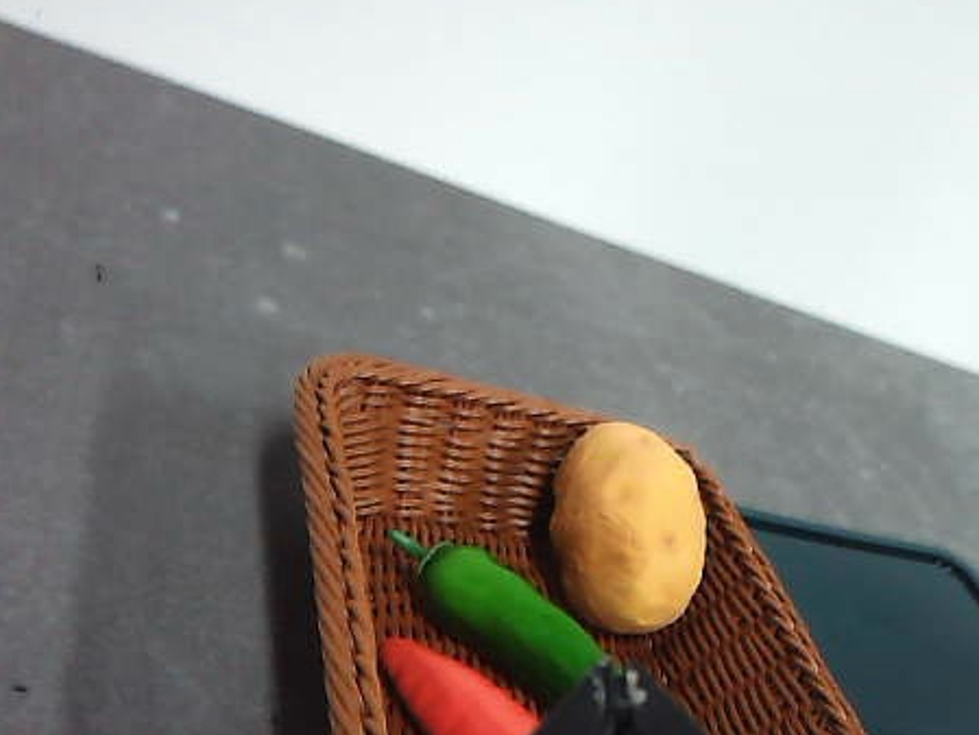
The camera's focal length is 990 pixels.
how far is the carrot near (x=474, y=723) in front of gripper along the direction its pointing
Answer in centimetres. 15.2 centimetres.
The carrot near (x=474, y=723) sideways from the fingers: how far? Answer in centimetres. 4.5 centimetres left.
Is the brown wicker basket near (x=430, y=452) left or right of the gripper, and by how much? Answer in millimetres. 79 millimetres left.
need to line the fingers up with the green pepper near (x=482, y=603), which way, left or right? Left.
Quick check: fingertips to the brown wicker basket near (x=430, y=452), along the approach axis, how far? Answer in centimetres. 28.1 centimetres.
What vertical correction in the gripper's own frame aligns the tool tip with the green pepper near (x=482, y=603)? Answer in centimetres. 8.9 centimetres down.
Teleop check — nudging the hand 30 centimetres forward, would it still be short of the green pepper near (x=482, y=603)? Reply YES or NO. NO.
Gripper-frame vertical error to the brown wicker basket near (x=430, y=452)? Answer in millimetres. 56 millimetres down.
